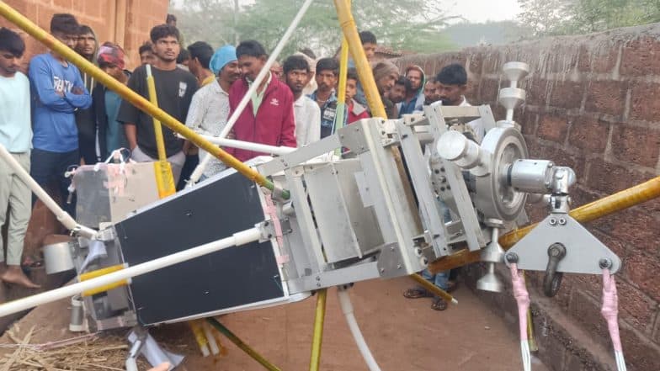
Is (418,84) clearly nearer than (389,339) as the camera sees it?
No

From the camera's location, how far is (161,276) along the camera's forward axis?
2482mm

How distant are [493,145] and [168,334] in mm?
2490

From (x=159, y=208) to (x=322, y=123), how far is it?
251 centimetres

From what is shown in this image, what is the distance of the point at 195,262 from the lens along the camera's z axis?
2350mm

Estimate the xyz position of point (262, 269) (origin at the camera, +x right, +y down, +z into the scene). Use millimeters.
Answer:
(-269, 334, 2133)

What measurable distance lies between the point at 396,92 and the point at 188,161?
232cm

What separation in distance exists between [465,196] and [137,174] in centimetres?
190

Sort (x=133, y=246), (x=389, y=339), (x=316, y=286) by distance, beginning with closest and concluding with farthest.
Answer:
(x=316, y=286) → (x=133, y=246) → (x=389, y=339)

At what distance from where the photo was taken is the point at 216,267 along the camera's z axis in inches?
90.0

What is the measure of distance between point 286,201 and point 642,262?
5.80 feet

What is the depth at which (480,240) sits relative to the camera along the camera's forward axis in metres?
1.74

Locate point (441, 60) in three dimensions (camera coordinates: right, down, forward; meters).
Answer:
(1.22, -1.37, 5.86)

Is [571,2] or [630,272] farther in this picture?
[571,2]

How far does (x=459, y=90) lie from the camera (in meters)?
4.15

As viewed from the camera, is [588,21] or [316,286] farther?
[588,21]

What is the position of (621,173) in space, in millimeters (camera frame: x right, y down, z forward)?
(1503, -61, 2768)

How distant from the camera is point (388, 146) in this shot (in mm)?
1883

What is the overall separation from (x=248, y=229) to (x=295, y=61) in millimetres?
2634

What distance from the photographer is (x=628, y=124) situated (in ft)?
8.94

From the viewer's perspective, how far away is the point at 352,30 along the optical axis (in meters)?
2.13

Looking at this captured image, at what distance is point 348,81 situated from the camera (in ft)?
15.8

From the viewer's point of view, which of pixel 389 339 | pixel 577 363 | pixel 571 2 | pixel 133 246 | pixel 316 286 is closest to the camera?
pixel 316 286
